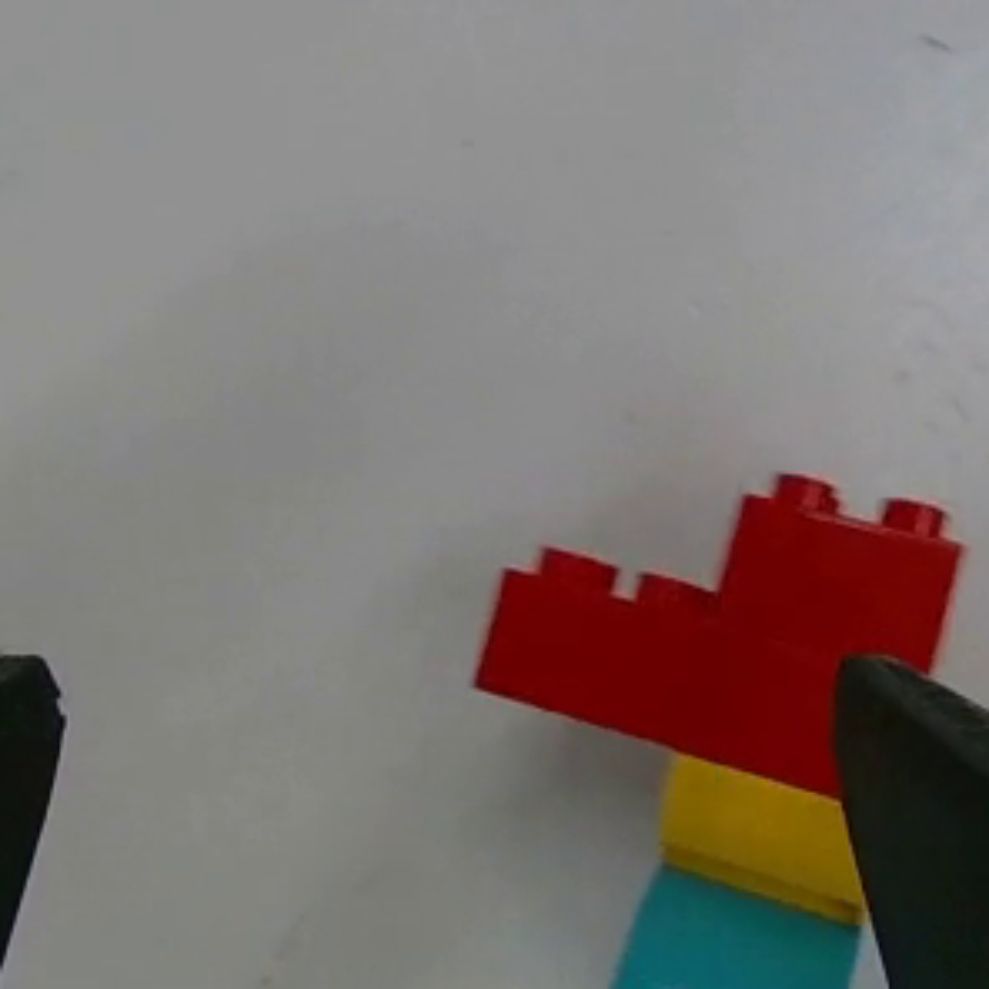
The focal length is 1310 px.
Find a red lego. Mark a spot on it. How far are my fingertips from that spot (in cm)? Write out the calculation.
Where the fingertips would meet: pixel (432, 686), depth ≈ 14.9 cm
Red lego: pixel (699, 673), depth ≈ 18.5 cm
Forward = object depth - fingertip depth = 18.5 - 14.9 = 3.6 cm
Right of the fingertips ≈ 3.6 cm
Down from the fingertips ≈ 0.2 cm
Total distance = √(forward² + right² + down²) = √(3.6² + 3.6² + 0.2²) = 5.1 cm
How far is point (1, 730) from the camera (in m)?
0.137
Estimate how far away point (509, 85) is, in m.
0.268
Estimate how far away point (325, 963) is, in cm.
26.4
